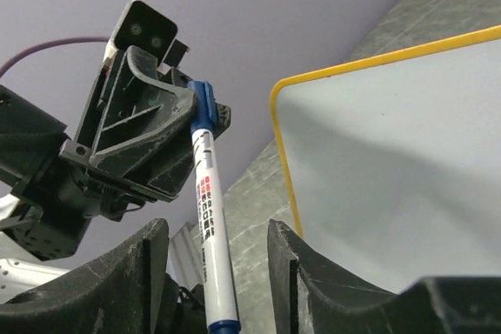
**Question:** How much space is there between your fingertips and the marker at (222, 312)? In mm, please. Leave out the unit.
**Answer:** 39

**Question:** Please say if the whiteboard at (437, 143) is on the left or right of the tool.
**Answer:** right

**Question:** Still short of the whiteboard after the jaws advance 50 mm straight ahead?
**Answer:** yes

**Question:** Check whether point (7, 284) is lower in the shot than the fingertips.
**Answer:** yes

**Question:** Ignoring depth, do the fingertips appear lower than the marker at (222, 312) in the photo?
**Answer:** no

